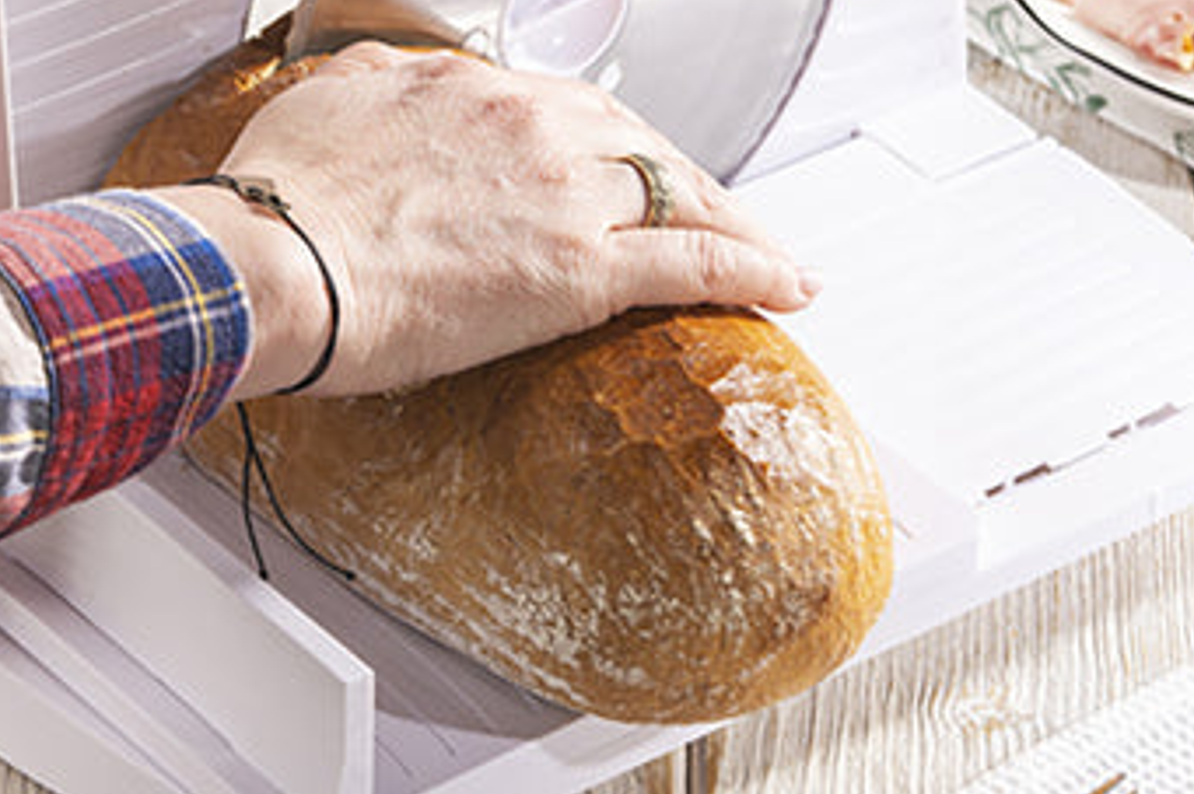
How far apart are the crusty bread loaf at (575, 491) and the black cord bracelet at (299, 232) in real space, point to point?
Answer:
About 10.5 cm.
